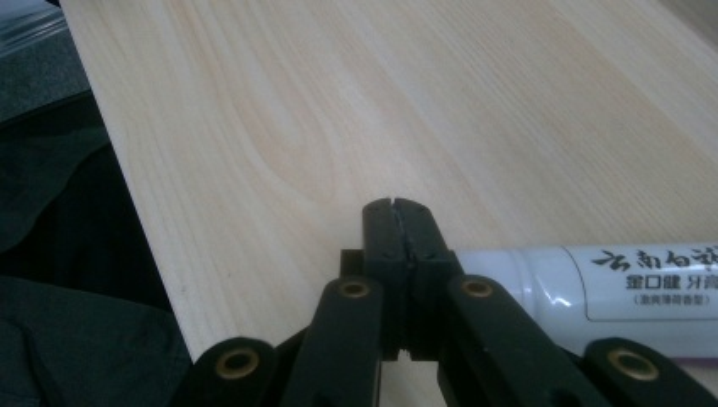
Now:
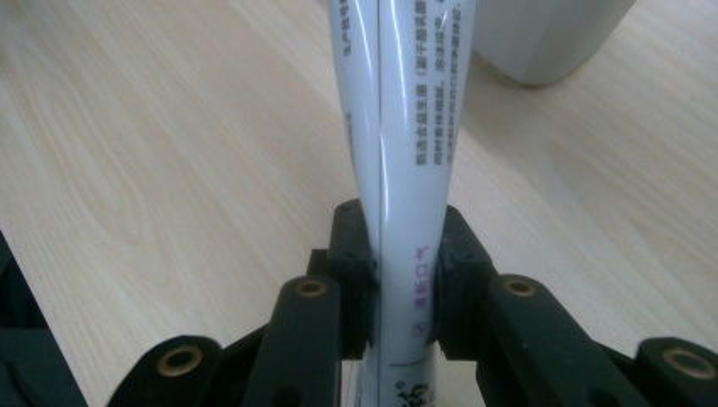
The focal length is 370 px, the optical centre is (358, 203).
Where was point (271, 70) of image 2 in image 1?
[531, 23]
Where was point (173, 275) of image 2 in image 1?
hidden
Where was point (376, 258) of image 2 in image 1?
moved
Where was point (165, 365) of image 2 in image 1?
on the gripper
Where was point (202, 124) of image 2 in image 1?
[428, 68]
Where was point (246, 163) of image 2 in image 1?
[494, 133]
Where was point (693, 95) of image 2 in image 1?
out of view
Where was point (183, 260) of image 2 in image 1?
hidden
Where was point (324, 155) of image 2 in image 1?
[613, 146]
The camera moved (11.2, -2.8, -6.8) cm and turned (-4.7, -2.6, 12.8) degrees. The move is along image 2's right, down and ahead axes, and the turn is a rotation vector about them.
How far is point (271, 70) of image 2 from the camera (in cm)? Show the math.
In image 1: (531, 23)
Lens distortion: small
Corrected for the turn = (531, 23) rotated by (4.7, 2.6, -12.8) degrees = (510, -59)
Parallax in x = 510 - 271 = 239 px
Pixels from centre = 510 - 358 = 152 px
Depth = (focal length * move right - pixels from centre * move ahead) / parallax = (370 * 11.2 - 152 * (-6.8)) / 239 = (4144 - (-1033.6)) / 239 = 5177.6 / 239 = 21.7 cm
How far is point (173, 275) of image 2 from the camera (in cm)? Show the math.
In image 1: hidden, so can't triangulate
Depth ≈ 19.5 cm
